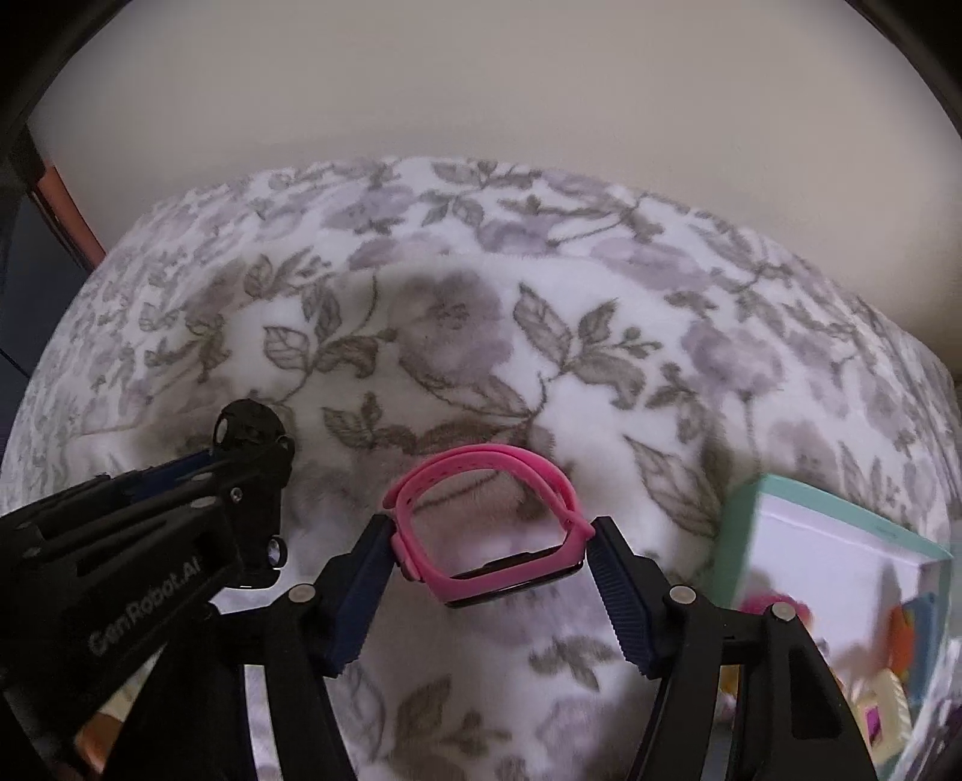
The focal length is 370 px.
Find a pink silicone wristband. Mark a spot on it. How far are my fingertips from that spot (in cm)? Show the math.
Where the fingertips would meet: at (490, 525), depth ≈ 12.9 cm
Pink silicone wristband: at (519, 462), depth ≈ 11.8 cm
Forward = object depth - fingertip depth = 11.8 - 12.9 = -1.1 cm
Right of the fingertips ≈ 0.9 cm
Down from the fingertips ≈ -2.4 cm
Total distance = sqrt(forward^2 + right^2 + down^2) = sqrt((-1.1)^2 + 0.9^2 + (-2.4)^2) = 2.8 cm
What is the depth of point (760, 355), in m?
0.169
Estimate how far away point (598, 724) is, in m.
0.106
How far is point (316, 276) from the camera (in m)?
0.210
